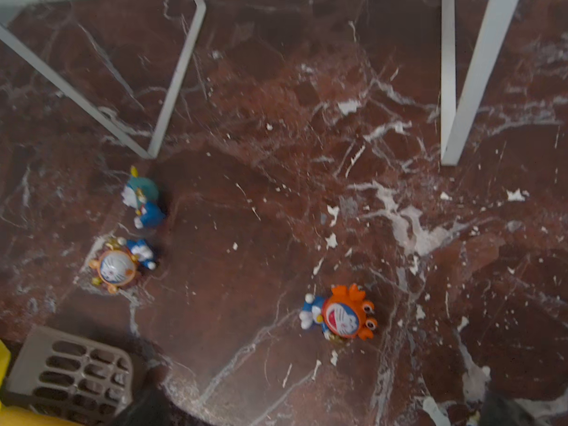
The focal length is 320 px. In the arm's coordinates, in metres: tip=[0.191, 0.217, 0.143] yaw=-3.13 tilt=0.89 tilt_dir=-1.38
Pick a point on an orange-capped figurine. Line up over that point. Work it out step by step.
Orange-capped figurine: pixel (341, 313)
Where the gripper would land: (359, 383)
Offset right in the image ≈ -0.007 m
Offset up in the image ≈ 0.040 m
Image right, in the arm's axes = (cos(yaw), sin(yaw)) = (cos(-3.13), sin(-3.13)) = (-1.000, -0.012)
Image up, in the arm's axes = (-sin(yaw), cos(yaw)) = (0.012, -1.000)
Move = offset right × image right + offset up × image up = -0.007 × (-1.000, -0.012) + 0.040 × (0.012, -1.000) = (0.007, -0.040) m
New position = tip + move = (0.191, 0.217) + (0.007, -0.040) = (0.198, 0.177) m
Distance to move = √(0.007² + (-0.040)²) = 0.041 m
Lined up already (within 0.02 m)? 0.041 ≥ 0.02, so no
